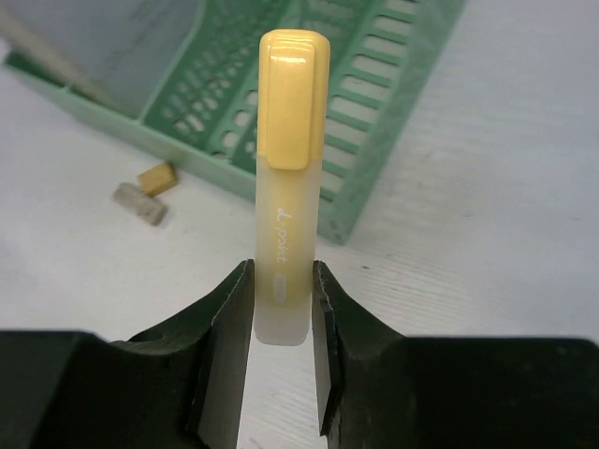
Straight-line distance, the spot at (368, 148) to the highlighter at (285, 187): 125 millimeters.
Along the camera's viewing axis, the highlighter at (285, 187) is 130 millimeters out.
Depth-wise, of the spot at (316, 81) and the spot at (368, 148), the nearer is the spot at (316, 81).
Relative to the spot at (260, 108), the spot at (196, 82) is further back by 180 millimeters.
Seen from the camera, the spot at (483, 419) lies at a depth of 30 millimeters.
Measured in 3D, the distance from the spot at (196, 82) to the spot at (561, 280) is 323 millimeters.
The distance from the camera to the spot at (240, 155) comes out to 256 millimeters.
